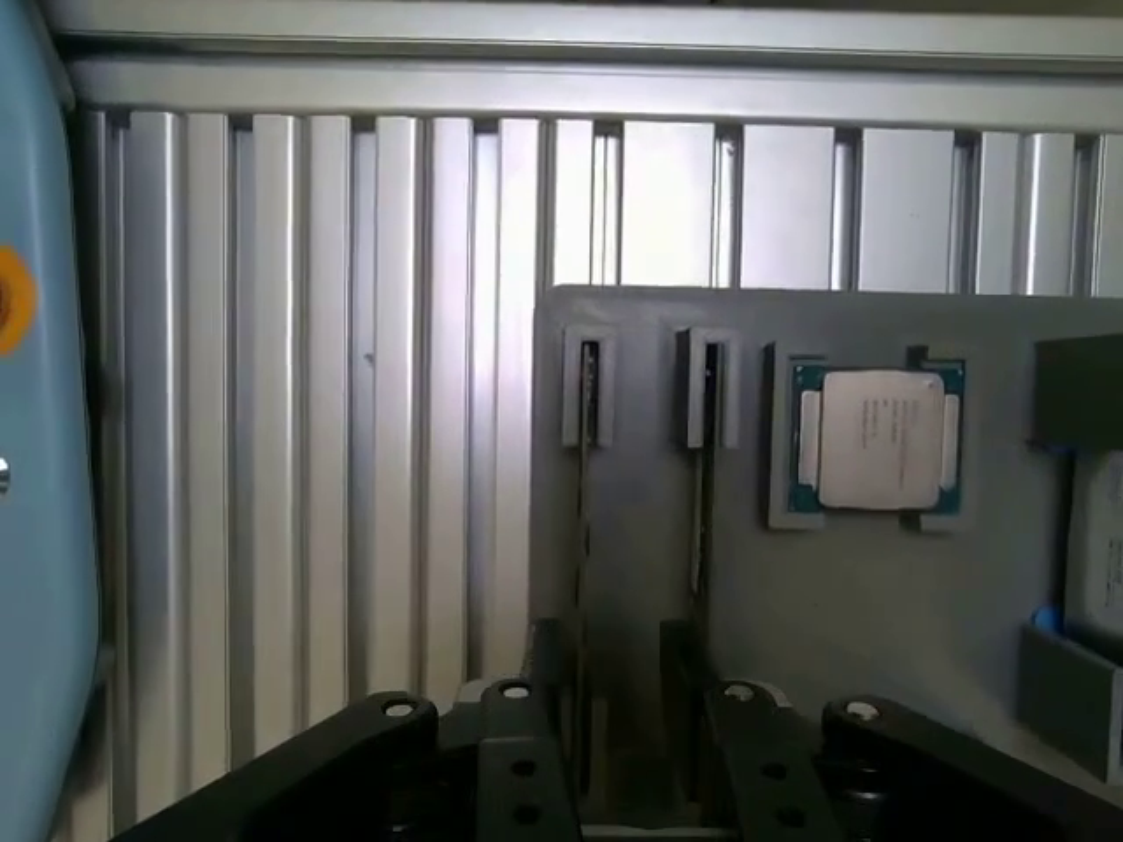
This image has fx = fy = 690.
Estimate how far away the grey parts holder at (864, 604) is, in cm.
22.6
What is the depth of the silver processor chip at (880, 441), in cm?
21.0
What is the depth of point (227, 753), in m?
0.23
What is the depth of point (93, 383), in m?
0.23
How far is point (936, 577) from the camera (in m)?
0.22
